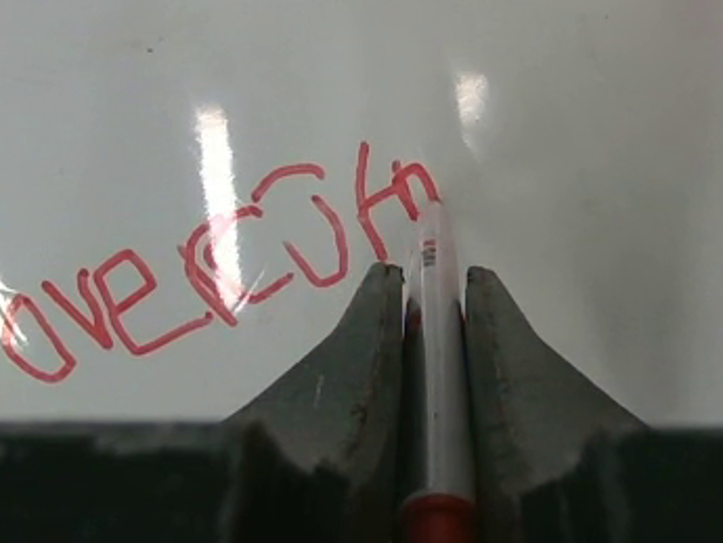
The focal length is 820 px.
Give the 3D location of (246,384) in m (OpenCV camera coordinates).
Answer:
(-0.032, 0.032, 0.242)

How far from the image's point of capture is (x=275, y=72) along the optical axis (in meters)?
0.218

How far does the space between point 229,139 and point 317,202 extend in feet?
0.095

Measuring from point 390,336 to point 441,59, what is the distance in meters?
0.122

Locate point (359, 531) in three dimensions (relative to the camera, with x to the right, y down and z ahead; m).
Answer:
(0.000, 0.019, 0.063)

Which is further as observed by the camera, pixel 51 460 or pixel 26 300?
pixel 26 300

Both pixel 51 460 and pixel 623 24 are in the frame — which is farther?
pixel 623 24

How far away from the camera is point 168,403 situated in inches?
9.59

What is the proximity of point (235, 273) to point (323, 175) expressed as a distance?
0.037 metres

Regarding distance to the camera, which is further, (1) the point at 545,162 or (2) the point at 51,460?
(1) the point at 545,162

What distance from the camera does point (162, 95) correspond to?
0.222 metres

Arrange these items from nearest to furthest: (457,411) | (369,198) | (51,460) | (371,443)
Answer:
(51,460)
(371,443)
(457,411)
(369,198)

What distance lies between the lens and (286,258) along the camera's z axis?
0.232m

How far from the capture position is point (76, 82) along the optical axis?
22.2 cm

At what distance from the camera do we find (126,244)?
9.11 inches

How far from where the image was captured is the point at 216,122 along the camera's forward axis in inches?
8.79

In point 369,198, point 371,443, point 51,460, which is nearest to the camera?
point 51,460

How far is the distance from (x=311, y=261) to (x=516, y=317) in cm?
12.1

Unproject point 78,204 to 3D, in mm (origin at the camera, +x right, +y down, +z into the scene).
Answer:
(-76, -19, 230)

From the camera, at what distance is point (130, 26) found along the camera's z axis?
217 millimetres

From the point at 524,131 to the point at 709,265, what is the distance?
0.065 m

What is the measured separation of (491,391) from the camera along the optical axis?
91 millimetres
